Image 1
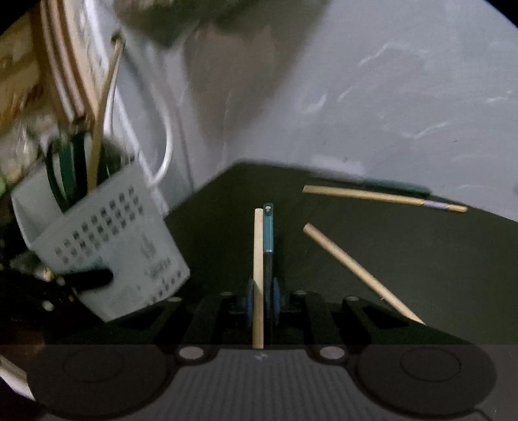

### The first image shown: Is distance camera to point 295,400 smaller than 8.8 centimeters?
Yes.

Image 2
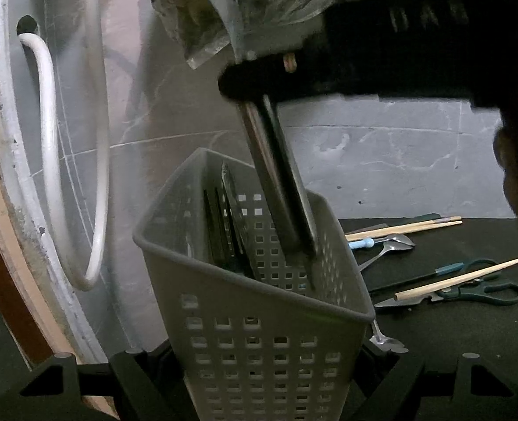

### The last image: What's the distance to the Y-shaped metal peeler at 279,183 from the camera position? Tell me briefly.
14.4 centimeters or so.

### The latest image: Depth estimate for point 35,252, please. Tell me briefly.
I'd estimate 39.8 centimeters.

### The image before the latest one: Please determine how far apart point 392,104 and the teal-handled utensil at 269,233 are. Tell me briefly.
Around 23.2 centimeters, point to point.

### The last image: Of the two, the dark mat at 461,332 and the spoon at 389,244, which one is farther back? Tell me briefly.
I'd go with the spoon.

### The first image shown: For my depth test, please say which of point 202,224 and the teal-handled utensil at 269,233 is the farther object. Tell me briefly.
Point 202,224 sits farther back.

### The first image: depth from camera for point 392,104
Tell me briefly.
Depth: 24.3 centimeters.

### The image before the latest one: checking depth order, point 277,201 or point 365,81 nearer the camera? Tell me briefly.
It's point 365,81.

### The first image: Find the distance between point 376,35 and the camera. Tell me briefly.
19.4 centimeters.

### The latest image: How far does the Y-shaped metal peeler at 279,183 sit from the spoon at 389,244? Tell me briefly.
Best guess: 29.8 centimeters.

